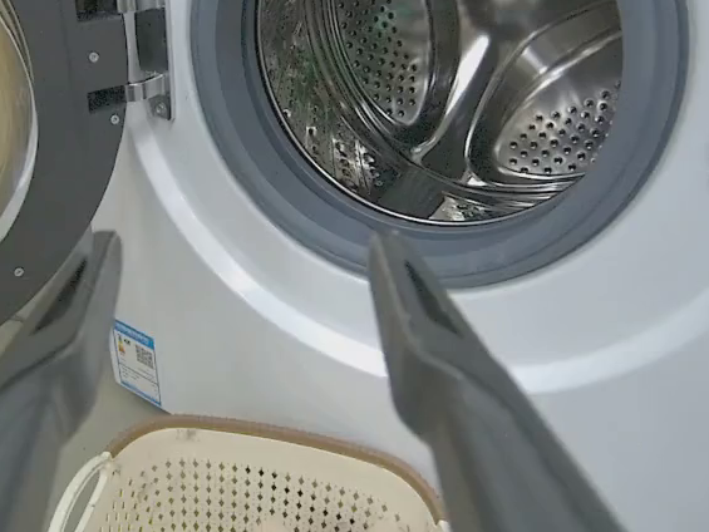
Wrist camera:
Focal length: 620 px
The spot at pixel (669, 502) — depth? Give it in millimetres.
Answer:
485
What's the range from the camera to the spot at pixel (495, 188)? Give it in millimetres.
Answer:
869
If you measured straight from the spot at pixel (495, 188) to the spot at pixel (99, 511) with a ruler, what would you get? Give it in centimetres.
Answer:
62.5
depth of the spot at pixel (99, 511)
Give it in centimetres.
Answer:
52.7
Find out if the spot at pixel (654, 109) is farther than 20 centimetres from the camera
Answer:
Yes.
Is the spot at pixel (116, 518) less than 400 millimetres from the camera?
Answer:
No.
